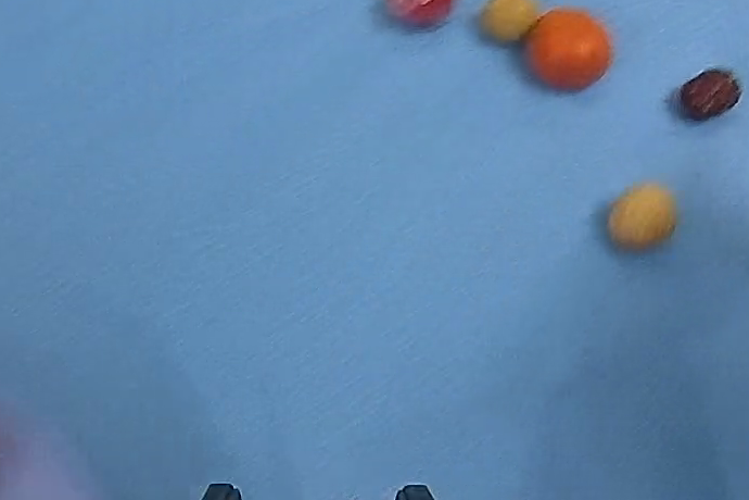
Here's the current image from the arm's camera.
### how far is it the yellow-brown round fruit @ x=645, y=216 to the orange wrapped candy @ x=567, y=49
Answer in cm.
8.5

